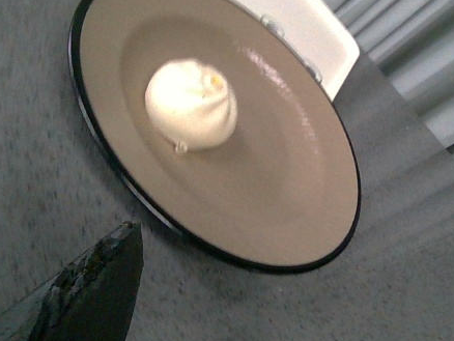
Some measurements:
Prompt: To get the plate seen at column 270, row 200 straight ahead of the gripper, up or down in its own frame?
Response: down

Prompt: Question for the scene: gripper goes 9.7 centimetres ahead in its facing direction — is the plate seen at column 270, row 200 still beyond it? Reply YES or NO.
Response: YES

